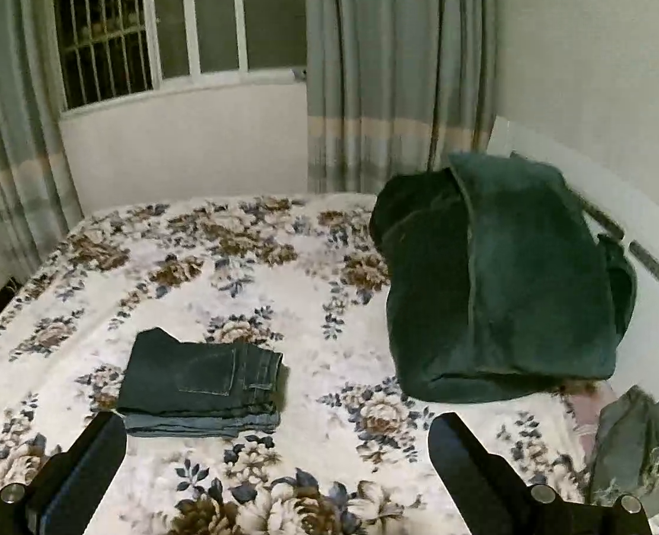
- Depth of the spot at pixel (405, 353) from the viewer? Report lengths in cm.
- Approx. 77.3 centimeters.
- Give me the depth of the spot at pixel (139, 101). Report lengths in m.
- Approx. 1.493 meters.
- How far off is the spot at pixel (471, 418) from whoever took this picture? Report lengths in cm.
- Approx. 69.7 centimeters.
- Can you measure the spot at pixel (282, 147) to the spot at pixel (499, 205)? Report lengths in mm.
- Approx. 1147 millimeters.
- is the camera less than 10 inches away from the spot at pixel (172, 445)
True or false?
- False.
